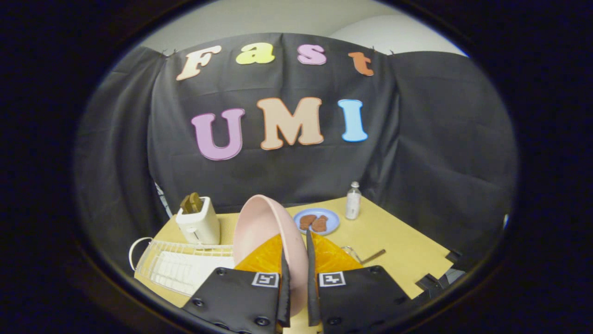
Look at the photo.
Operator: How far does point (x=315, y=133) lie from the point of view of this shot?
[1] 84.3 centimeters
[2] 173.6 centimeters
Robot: [1]
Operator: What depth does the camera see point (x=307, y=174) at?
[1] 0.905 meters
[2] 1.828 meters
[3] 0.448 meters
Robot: [1]
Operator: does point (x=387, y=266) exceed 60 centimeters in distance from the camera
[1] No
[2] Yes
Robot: [1]
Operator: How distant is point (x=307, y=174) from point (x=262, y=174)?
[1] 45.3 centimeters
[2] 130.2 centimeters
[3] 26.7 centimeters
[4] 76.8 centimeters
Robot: [3]
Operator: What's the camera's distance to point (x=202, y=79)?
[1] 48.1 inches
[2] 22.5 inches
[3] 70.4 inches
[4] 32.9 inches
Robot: [2]
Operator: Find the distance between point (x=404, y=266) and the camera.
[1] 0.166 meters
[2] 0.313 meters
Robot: [2]
